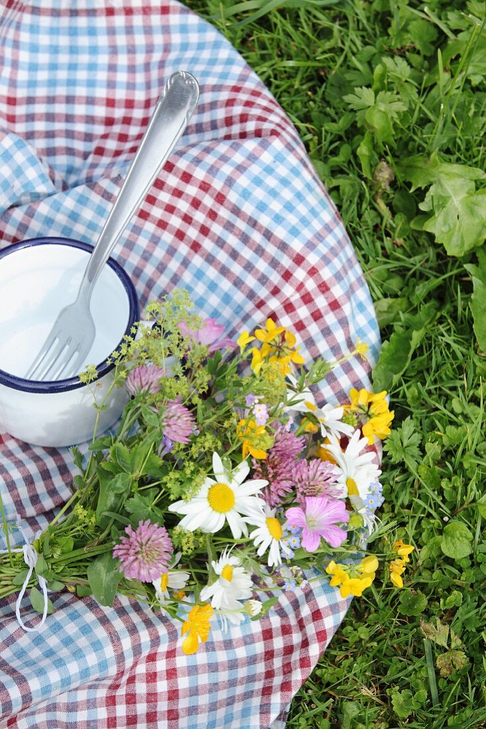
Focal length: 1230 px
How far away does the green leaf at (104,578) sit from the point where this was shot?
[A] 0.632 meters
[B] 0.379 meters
A
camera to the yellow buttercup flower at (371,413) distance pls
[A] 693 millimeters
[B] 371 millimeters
A
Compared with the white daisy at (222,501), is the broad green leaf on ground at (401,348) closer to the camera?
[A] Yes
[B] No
B
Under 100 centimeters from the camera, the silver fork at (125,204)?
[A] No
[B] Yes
B
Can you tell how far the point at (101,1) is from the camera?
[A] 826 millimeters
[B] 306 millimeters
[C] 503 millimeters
A
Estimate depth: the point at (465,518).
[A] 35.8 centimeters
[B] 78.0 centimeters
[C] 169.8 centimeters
B
